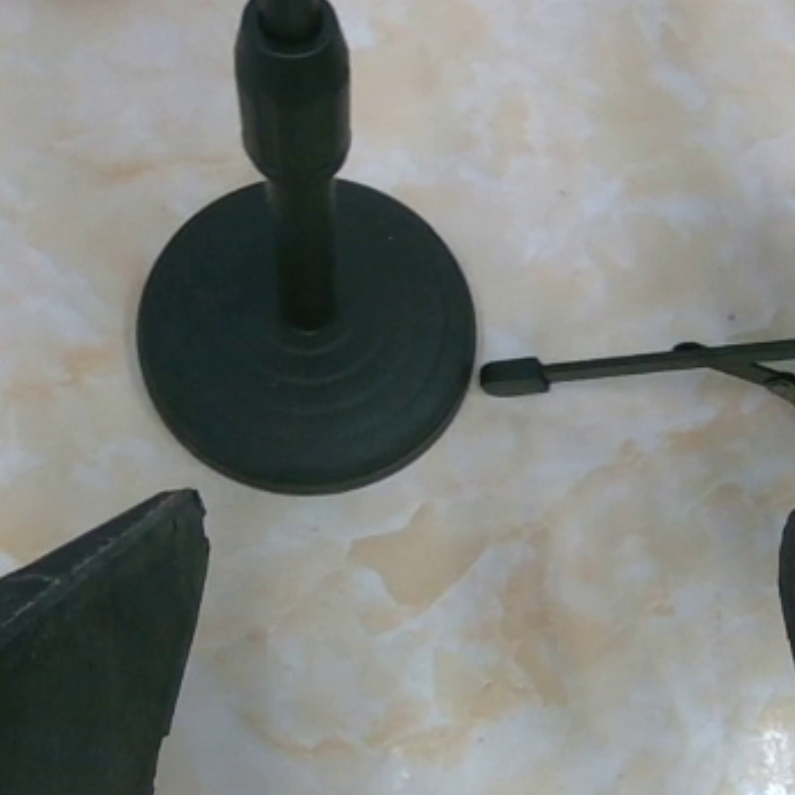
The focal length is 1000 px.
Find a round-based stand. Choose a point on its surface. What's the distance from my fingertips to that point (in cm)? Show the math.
Where the fingertips would meet: at (482, 524), depth ≈ 14.9 cm
Round-based stand: at (306, 412), depth ≈ 30.8 cm
Forward = object depth − fingertip depth = 30.8 − 14.9 = 15.9 cm
Right of the fingertips ≈ -5.4 cm
Down from the fingertips ≈ -1.4 cm
Distance = √(forward² + right² + down²) = √(15.9² + (-5.4)² + (-1.4)²) = 16.9 cm
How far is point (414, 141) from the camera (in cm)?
36.6
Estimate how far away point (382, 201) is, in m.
0.341
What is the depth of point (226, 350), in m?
0.310
